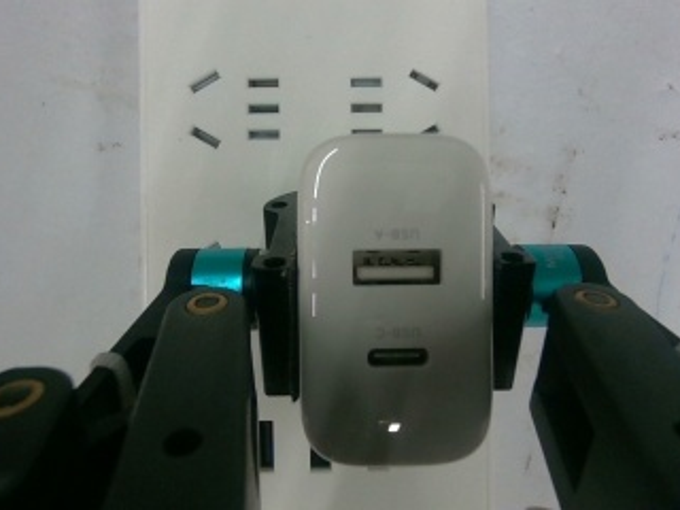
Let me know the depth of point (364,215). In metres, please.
Approx. 0.074 m
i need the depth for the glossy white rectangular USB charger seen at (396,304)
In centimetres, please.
Approx. 7.4 cm
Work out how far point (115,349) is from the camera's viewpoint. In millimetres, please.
Approx. 74 mm
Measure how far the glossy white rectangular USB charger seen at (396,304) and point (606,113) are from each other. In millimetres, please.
Approx. 116 mm
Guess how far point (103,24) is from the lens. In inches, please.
Approx. 5.5 in
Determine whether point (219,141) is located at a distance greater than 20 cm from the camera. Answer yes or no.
No
